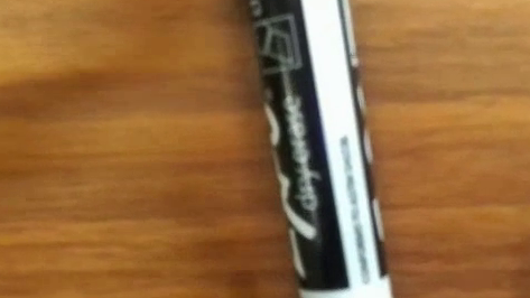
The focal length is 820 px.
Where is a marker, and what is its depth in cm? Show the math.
Pixel: (318, 109)
Edge pixels: (276, 177), (372, 160)
Size in pixels = sqrt((372 - 276)**2 + (177 - 160)**2) = 97 px
Physical size ~ 1.8 cm
Depth = focal length * physical size / size in pixels = 820 * 1.8 / 97 = 15.2 cm
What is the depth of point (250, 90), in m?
0.164
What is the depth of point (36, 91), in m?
0.165
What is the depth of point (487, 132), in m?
0.164
